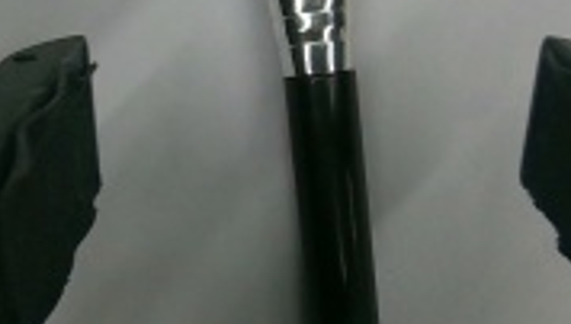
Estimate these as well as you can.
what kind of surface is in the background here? it's a plain grey surface with some soft shadows.
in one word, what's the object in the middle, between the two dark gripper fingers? brush
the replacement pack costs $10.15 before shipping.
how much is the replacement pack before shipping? $10.15
Based on this photo, what's the distance between the point at column 306, row 120 and the makeup brush at column 315, row 126? Roughly 2 millimeters.
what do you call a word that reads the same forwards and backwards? a palindrome
From the camera, how far is the makeup brush at column 315, row 126? Its depth is about 116 millimeters.
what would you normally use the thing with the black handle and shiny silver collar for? most likely putting on makeup
So how far away from us is the point at column 142, row 20 in this picture? Maybe 119 millimeters.
